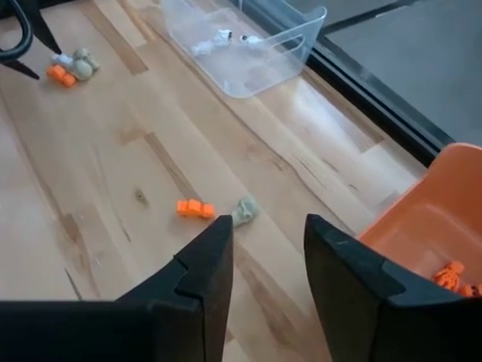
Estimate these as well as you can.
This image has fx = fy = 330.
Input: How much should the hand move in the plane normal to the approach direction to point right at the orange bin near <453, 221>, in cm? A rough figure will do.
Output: right 19 / down 10
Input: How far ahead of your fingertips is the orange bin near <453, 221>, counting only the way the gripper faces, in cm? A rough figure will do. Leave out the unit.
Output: 19
